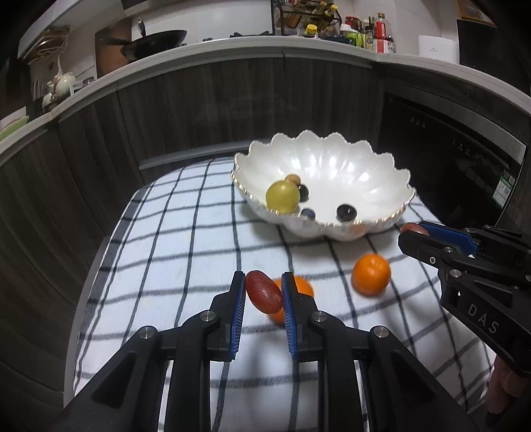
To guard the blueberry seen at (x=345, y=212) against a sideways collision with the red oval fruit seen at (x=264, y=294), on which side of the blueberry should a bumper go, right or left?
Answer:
left
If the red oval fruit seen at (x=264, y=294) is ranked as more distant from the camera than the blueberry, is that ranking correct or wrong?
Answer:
wrong
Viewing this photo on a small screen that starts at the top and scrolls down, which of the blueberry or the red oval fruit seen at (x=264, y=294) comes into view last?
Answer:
the red oval fruit
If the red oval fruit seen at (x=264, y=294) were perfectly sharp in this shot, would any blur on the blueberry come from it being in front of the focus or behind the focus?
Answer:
behind the focus
